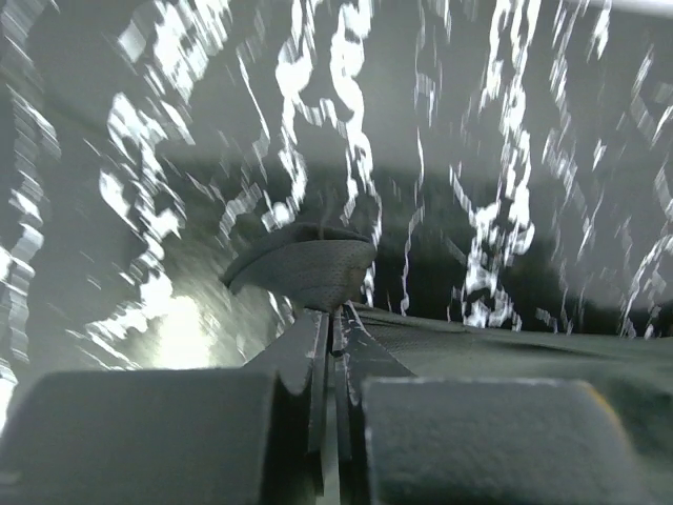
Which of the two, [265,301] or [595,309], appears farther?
[595,309]

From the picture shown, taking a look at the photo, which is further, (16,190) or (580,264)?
(580,264)

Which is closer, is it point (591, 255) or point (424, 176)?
point (424, 176)

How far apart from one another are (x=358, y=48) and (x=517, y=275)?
0.22 m

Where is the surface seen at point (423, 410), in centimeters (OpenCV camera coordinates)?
(0.9, 1.6, 4.1)

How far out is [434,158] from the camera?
0.32 m

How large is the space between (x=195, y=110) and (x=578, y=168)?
0.31m

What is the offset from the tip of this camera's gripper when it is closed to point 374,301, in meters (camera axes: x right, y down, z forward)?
(0.030, 0.015, 0.165)

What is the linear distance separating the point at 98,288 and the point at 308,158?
17.4 centimetres

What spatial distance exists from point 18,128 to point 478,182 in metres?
0.33

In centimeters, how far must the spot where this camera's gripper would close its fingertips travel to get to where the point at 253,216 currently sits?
16.7

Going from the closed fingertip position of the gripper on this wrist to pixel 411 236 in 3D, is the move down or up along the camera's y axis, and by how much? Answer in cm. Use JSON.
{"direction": "up", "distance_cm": 3.5}

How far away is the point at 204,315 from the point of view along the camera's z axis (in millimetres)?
295

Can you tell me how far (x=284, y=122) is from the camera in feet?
0.98

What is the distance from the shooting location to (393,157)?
0.31m

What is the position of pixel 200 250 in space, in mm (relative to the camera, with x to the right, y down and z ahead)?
(-98, -4, 293)

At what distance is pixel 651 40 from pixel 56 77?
1.530 feet

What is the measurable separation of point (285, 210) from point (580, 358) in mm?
261

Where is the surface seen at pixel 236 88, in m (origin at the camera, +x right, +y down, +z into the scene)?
(-0.073, -0.120, 0.292)

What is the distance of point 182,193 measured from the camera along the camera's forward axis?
28.9 cm

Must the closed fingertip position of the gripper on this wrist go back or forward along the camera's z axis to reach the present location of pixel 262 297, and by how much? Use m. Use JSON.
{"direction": "forward", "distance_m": 0.152}

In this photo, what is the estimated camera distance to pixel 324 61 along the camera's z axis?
0.30 m

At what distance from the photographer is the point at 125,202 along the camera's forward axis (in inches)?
11.16

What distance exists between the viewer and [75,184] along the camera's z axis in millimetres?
278

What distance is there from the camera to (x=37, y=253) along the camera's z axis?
0.28 meters
